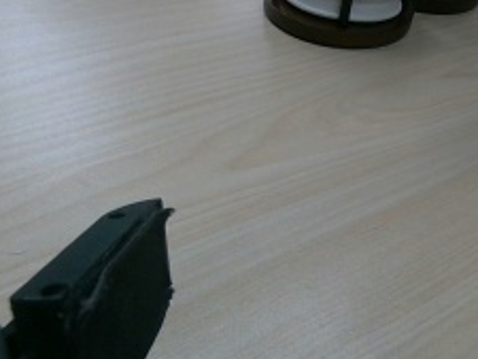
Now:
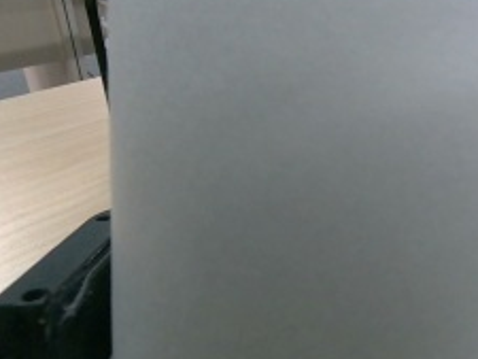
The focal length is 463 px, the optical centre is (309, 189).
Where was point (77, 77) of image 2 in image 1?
out of view
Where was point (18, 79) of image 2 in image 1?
out of view
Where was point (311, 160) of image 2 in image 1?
out of view
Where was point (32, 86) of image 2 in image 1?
out of view
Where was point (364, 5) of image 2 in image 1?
out of view
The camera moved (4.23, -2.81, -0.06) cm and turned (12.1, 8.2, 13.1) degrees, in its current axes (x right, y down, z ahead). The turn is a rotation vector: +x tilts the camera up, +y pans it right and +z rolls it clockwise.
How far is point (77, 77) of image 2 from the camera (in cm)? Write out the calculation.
Same point in image 1: out of view, so can't triangulate
Estimated depth: about 175.0 cm
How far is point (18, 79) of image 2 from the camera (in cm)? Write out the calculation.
Same point in image 1: out of view, so can't triangulate
Estimated depth: about 171.3 cm
